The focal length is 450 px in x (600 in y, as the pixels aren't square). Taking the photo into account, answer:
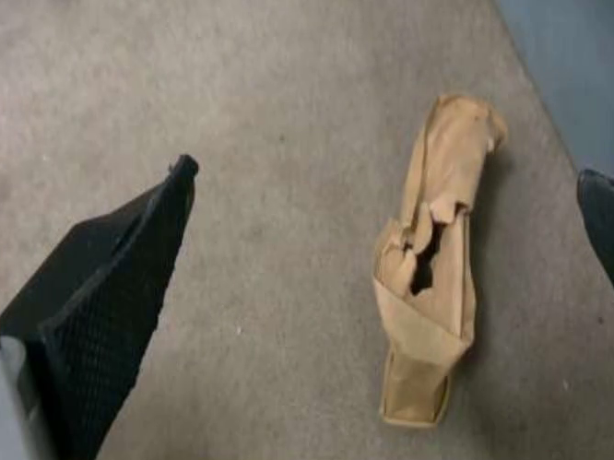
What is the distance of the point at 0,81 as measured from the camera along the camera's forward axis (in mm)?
556

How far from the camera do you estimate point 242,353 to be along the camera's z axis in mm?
334

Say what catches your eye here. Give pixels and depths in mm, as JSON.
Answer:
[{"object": "brown paper", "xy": [431, 255], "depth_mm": 274}]

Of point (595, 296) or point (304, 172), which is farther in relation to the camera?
point (304, 172)

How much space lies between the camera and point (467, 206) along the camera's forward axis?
0.268 m

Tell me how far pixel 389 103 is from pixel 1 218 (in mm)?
373

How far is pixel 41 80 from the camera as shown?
0.537 metres

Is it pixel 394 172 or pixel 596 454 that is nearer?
pixel 596 454

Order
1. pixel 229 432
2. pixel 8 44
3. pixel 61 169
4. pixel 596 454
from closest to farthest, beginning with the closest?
pixel 596 454
pixel 229 432
pixel 61 169
pixel 8 44

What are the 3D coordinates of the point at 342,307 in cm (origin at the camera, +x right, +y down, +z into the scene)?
(2.6, 4.3, 33.0)

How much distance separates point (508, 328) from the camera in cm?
29.2

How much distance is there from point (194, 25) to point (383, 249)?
1.143 feet

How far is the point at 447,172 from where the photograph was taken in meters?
0.281

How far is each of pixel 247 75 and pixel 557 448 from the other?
0.362 meters

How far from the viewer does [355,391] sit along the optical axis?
0.993 feet

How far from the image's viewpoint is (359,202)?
0.365 meters

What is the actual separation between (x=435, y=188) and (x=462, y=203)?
0.76 inches

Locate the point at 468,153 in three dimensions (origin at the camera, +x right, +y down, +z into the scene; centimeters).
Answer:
(10.4, -3.6, 28.1)
